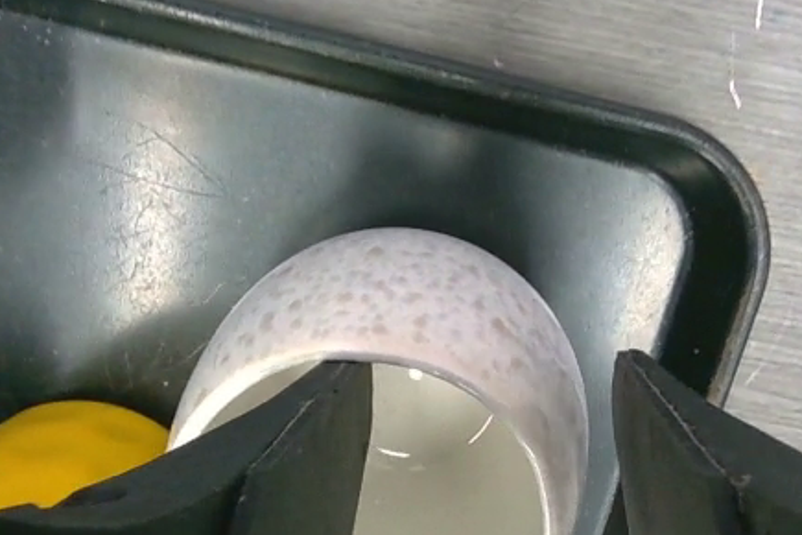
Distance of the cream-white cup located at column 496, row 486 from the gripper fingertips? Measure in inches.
2.4
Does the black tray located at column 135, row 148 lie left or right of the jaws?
left
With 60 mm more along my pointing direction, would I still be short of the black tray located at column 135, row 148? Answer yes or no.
Yes.
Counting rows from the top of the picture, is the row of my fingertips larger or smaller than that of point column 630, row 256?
Larger.
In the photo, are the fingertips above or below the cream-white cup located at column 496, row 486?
Above.
